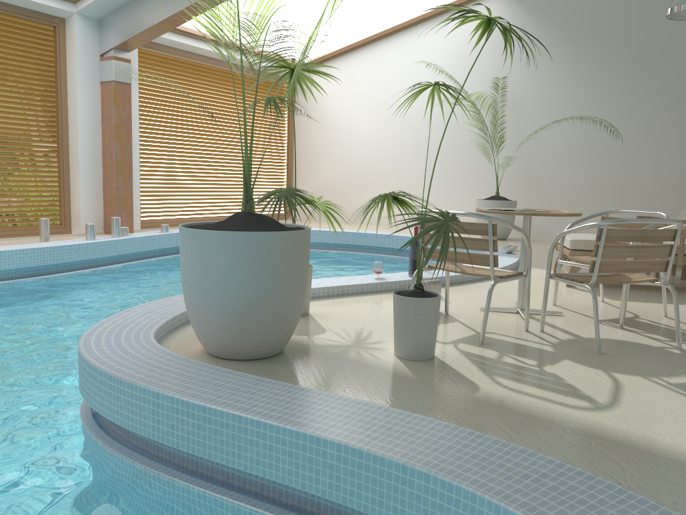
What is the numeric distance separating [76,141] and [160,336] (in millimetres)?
6219

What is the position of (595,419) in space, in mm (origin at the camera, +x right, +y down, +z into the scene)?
(977, 627, 2302)

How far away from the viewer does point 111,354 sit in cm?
268

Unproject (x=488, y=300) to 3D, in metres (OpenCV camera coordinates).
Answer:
(0.82, 0.24, 3.34)

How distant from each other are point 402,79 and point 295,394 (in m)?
10.1

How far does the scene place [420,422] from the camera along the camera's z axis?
2.02 m

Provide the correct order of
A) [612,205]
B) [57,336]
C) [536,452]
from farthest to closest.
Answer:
[612,205], [57,336], [536,452]

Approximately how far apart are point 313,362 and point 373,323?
0.90 meters

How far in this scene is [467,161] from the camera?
35.8 ft

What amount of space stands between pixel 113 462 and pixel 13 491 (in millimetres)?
361

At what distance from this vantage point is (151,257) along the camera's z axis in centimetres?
825

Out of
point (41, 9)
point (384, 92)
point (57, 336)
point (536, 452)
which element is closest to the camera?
point (536, 452)

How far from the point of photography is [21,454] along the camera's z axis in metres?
2.43

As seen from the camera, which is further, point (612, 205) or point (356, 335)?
point (612, 205)

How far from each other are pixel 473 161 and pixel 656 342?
7716 mm

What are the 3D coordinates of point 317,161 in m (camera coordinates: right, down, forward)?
(-0.54, -2.03, 12.66)

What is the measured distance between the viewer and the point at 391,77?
11569 mm

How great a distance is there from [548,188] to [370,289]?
653cm

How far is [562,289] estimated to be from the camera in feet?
17.1

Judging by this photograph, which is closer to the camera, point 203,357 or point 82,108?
point 203,357

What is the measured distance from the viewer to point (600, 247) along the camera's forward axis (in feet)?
10.6

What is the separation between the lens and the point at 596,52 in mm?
9610

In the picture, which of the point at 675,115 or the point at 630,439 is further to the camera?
the point at 675,115
